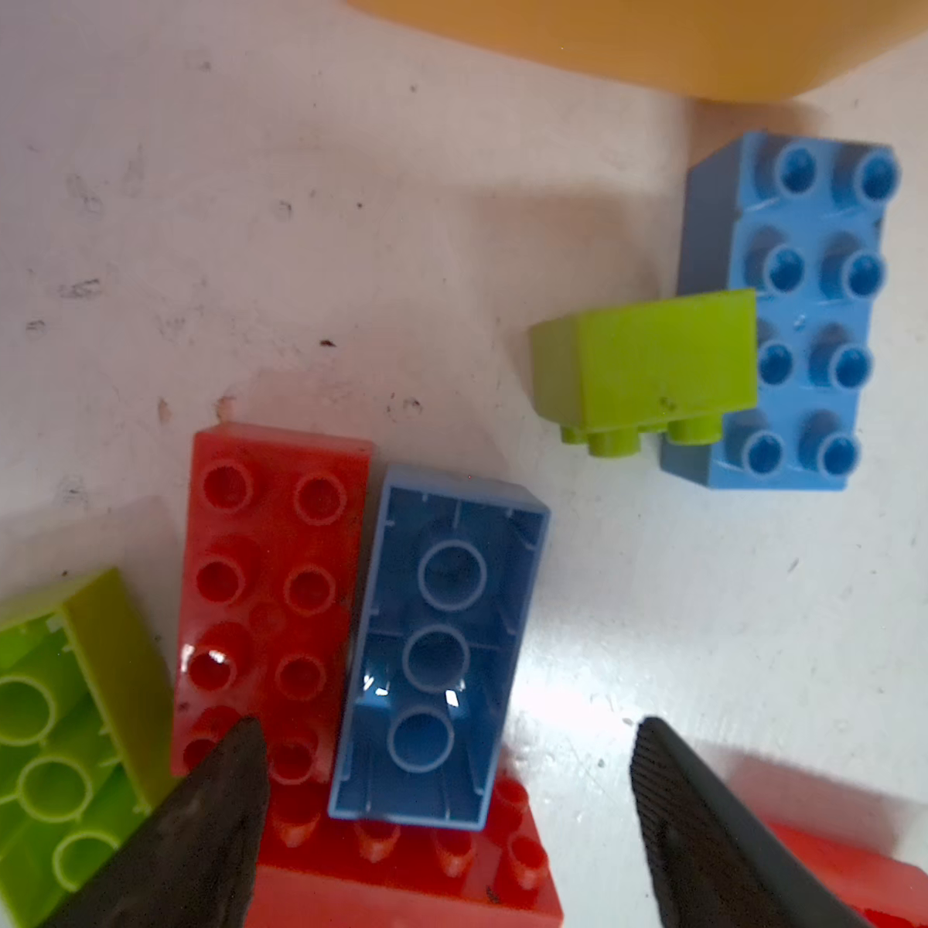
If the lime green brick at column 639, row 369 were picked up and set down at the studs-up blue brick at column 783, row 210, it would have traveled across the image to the right.
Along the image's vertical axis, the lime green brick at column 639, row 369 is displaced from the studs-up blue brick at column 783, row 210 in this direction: down.
